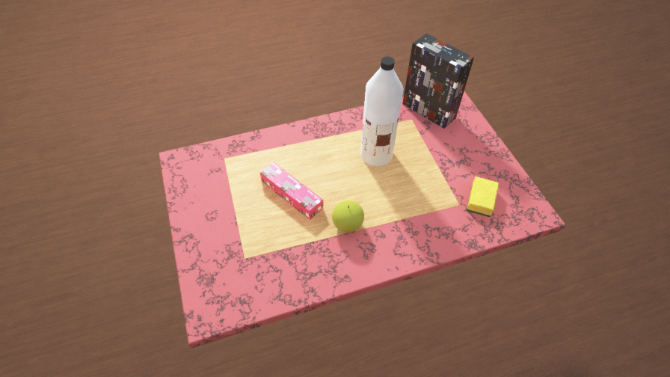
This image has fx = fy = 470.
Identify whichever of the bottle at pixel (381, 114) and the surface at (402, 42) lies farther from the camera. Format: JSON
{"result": "surface at (402, 42)"}
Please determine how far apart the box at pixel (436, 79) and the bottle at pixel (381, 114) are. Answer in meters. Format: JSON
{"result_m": 0.25}
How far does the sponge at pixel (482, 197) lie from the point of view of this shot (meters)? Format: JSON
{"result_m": 1.17}
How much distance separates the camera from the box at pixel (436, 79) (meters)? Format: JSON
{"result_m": 1.26}
